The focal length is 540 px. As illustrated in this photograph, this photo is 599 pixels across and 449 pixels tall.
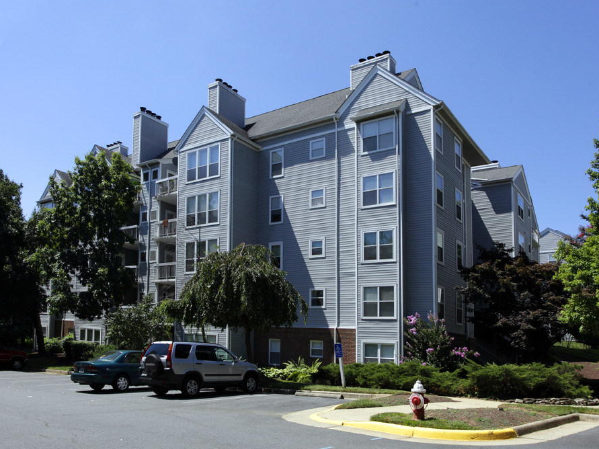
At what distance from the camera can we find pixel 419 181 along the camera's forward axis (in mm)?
26495

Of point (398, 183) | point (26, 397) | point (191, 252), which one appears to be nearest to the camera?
point (26, 397)

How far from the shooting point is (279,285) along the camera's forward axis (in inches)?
881

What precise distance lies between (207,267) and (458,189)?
14965mm

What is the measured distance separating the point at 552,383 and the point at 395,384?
5100 mm

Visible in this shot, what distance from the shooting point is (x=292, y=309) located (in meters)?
22.5

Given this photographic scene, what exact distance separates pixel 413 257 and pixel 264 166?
1077 cm

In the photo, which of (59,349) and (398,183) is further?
(59,349)

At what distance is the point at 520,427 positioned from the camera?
10886 mm

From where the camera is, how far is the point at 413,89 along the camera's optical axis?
26931mm

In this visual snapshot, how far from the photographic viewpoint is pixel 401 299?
2494 cm

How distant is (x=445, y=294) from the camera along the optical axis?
26.5m

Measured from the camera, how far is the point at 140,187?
119ft

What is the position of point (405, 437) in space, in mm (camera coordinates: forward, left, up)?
(10351, -2022, -4079)

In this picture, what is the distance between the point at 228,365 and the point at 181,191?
1675 cm

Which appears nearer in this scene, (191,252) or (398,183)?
(398,183)

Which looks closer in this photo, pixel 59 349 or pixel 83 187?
pixel 83 187

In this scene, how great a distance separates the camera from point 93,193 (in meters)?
33.7

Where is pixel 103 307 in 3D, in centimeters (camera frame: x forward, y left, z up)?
(3293, 1207, -512)

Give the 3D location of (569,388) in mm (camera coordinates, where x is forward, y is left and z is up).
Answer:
(17033, -8454, -5144)

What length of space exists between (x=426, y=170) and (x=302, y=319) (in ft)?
32.3

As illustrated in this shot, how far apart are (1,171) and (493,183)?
1348 inches

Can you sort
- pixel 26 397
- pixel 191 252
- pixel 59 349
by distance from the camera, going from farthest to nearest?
pixel 59 349
pixel 191 252
pixel 26 397
